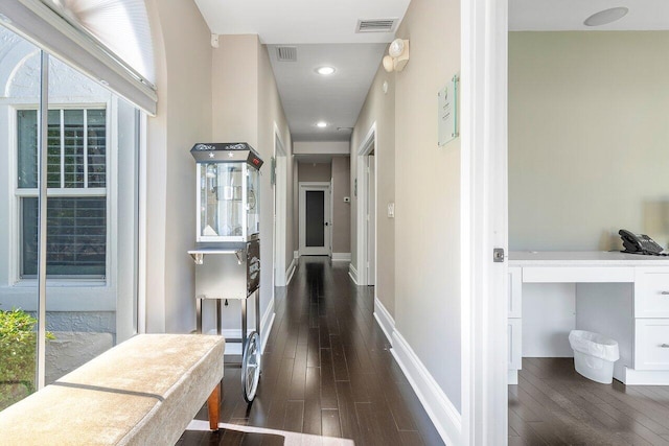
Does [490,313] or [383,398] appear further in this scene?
[383,398]

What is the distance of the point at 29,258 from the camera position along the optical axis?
1254 millimetres

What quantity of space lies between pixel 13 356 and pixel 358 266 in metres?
4.57

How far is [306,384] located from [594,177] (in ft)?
8.86

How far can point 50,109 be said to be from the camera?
1.36 meters

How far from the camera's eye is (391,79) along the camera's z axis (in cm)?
309

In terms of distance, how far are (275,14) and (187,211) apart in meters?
1.64

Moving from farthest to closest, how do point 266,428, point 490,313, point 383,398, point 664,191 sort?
point 664,191, point 383,398, point 266,428, point 490,313

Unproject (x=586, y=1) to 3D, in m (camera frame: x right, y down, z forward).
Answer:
(1.75, -1.54, 2.30)

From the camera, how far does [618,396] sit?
6.81 feet

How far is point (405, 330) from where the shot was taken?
98.0 inches

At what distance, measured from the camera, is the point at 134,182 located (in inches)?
74.9

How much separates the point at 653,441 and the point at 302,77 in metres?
4.22

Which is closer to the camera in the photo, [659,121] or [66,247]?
[66,247]

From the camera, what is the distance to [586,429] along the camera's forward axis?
173 cm

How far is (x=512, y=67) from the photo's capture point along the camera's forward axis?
2660 mm

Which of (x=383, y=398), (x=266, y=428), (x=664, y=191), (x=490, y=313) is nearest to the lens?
(x=490, y=313)

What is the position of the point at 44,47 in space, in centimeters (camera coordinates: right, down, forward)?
(-104, -63, 119)

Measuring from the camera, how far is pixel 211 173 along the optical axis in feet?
7.80

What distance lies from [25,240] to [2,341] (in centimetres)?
35

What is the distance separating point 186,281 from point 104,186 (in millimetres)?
827

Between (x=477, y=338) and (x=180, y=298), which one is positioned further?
(x=180, y=298)

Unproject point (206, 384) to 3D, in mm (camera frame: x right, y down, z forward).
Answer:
(-551, 698, 1431)
